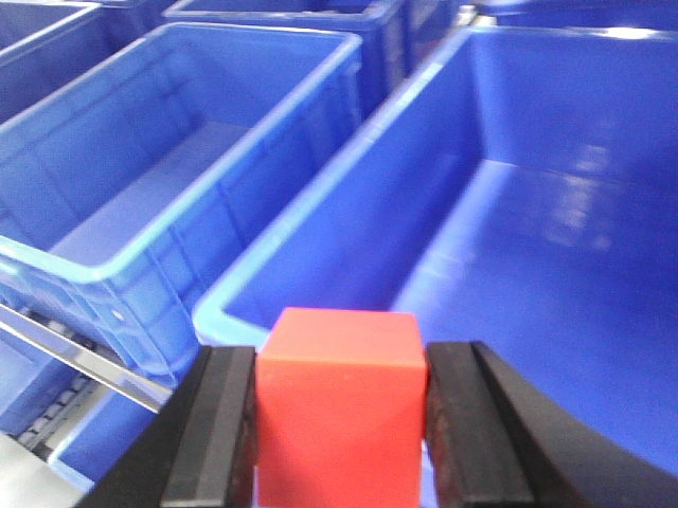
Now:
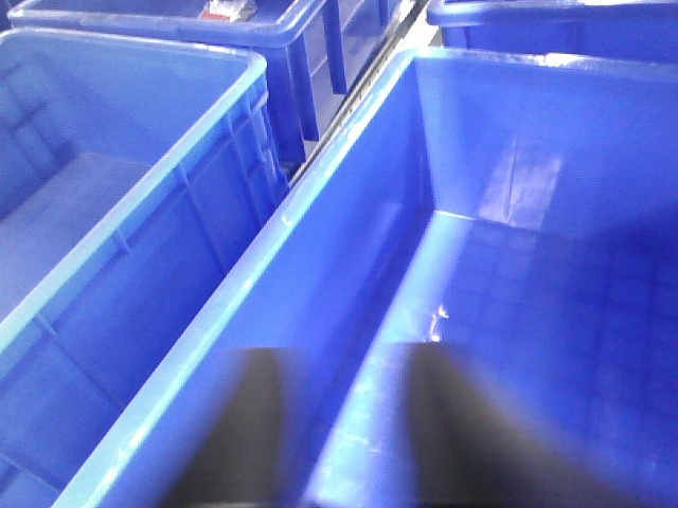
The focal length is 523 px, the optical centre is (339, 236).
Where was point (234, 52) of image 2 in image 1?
[336, 33]
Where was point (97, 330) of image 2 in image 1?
[246, 205]
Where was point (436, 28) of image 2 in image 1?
[489, 17]
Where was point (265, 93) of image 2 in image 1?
[359, 63]
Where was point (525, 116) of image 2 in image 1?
[557, 77]
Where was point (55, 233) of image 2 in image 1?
[192, 174]
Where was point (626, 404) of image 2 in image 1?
[625, 285]
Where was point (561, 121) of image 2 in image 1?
[584, 79]
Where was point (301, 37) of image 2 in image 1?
[385, 26]
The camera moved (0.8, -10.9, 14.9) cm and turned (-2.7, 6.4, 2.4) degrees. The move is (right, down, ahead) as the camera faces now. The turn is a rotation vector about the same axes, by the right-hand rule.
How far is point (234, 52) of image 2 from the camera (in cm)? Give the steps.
In image 1: (336, 33)
Lens distortion: small
Without the rotation = (336, 33) rotated by (2.7, -6.4, -2.4) degrees = (267, 4)
Disparity in y = 4 - 52 = -48 px
Pixels from centre = 4 - 236 = -232 px
Depth = (focal length · move down - pixels from centre · move ahead) / disparity = (523 · (-10.9) - (-232) · 14.9) / (-48) = (-5700.7 - (-3456.8)) / (-48) = -2243.9 / (-48) = 46.7 cm
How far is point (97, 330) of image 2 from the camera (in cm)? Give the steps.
In image 1: (246, 205)
Lens distortion: small
Without the rotation = (246, 205) rotated by (2.7, -6.4, -2.4) degrees = (182, 184)
Disparity in y = 184 - 330 = -146 px
Pixels from centre = 184 - 236 = -52 px
Depth = (focal length · move down - pixels from centre · move ahead) / disparity = (523 · (-10.9) - (-52) · 14.9) / (-146) = (-5700.7 - (-774.8)) / (-146) = -4925.9 / (-146) = 33.7 cm
